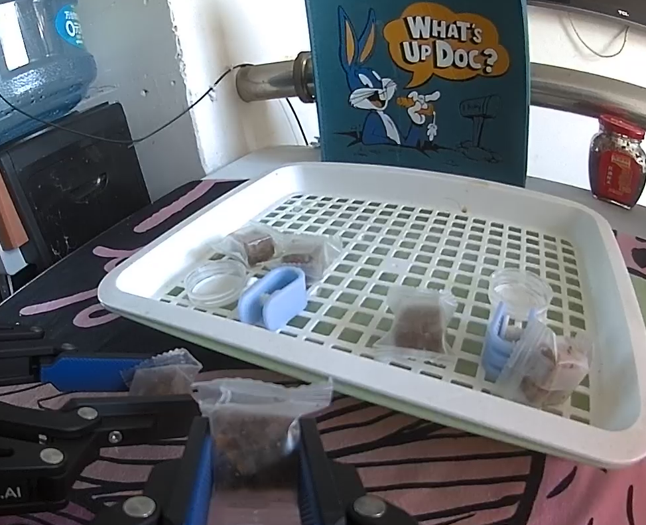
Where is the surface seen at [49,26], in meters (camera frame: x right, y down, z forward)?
(-0.320, -0.320, 0.366)

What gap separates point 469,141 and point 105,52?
1.754 feet

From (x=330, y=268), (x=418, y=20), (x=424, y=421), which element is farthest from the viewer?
(x=418, y=20)

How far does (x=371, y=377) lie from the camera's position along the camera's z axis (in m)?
0.150

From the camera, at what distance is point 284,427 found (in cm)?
11.1

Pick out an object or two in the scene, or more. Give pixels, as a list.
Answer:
- tray (625, 425)

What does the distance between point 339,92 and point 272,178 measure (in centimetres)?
16.8

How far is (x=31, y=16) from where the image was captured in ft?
1.135

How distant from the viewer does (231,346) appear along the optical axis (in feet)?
0.570

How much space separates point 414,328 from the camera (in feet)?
0.658

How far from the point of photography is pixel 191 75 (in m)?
0.507

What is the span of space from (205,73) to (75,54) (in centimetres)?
18.9

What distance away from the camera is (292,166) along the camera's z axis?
0.401m

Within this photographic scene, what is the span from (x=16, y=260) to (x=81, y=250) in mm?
137

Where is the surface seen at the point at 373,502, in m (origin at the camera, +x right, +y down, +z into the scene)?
(0.013, 0.050, 0.075)

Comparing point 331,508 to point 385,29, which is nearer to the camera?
point 331,508

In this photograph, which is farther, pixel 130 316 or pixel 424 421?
pixel 130 316

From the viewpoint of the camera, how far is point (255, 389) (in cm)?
12.0
